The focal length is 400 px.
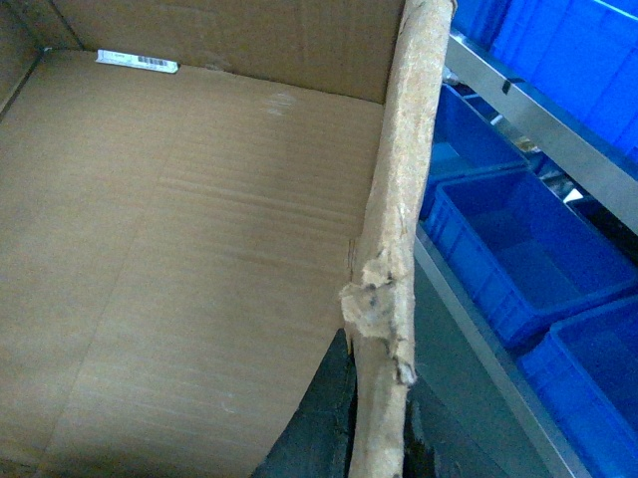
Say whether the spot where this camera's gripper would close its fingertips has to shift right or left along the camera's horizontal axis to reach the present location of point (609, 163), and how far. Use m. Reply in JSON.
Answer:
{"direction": "right", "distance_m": 0.395}

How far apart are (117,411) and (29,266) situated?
11.5cm

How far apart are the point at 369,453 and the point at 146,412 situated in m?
0.199

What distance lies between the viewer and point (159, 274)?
258 millimetres

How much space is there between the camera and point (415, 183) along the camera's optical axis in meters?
0.085

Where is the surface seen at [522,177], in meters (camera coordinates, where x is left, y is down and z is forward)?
(-0.505, -0.176, 1.025)

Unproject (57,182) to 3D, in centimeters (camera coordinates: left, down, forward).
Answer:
(19.2, -4.5, 28.4)

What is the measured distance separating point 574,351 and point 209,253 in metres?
0.867

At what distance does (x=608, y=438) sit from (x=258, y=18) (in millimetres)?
820

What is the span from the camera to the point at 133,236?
0.880ft

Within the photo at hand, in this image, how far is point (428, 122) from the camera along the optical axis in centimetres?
9.6

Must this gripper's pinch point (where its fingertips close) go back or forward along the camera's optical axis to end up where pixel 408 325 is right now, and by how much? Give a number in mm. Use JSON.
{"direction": "back", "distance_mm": 33}

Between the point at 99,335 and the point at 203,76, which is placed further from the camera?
the point at 203,76

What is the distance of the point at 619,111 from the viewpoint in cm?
57.6

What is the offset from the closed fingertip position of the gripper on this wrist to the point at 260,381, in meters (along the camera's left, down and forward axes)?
(0.047, 0.057, 0.132)

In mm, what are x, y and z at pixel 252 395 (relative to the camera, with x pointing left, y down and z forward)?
(42, 87, 230)

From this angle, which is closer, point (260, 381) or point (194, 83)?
point (260, 381)

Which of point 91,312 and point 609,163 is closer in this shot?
point 91,312

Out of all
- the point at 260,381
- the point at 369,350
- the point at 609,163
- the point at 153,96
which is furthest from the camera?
the point at 609,163

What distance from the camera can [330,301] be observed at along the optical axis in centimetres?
25.4

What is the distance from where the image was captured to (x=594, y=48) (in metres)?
0.582

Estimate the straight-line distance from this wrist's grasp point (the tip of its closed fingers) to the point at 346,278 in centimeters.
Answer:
15.7

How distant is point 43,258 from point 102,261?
0.127ft

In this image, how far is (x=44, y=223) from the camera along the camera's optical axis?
0.888 feet

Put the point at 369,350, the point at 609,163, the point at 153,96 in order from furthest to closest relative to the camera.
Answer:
1. the point at 609,163
2. the point at 153,96
3. the point at 369,350

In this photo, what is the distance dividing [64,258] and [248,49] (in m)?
0.196

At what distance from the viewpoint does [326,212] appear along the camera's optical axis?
282mm
